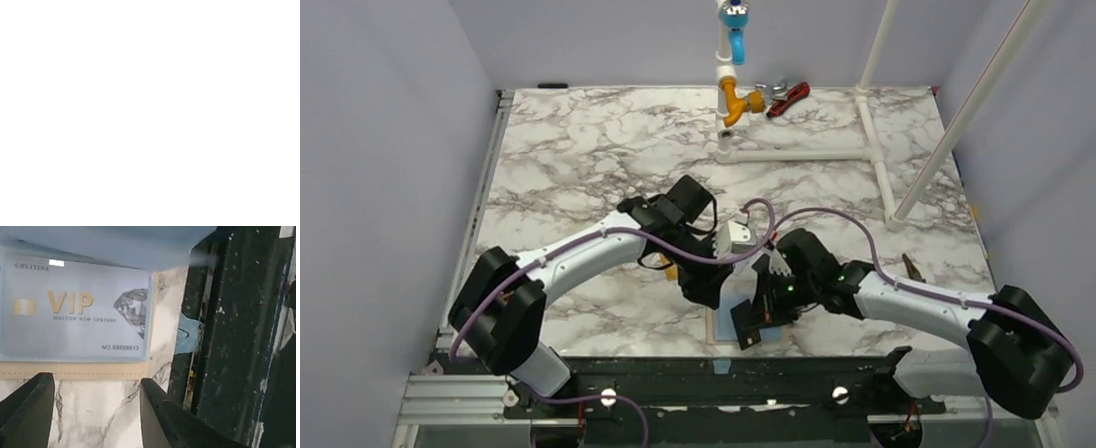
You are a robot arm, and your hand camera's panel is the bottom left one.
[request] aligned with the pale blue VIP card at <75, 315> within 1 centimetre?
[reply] no
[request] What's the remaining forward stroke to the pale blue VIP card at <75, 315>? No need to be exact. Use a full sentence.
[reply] Depth-wise, along the approach, the pale blue VIP card at <75, 315> lies in front of the fingers by 6 centimetres.
